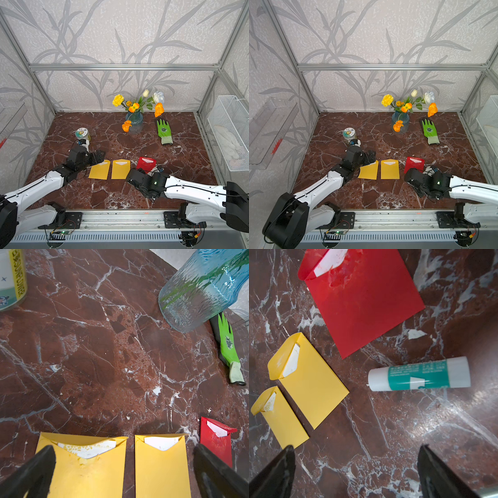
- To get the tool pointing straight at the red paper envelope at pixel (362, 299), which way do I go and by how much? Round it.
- right: 1 cm, then up: 7 cm
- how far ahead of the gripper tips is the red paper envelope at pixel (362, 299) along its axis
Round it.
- roughly 12 cm
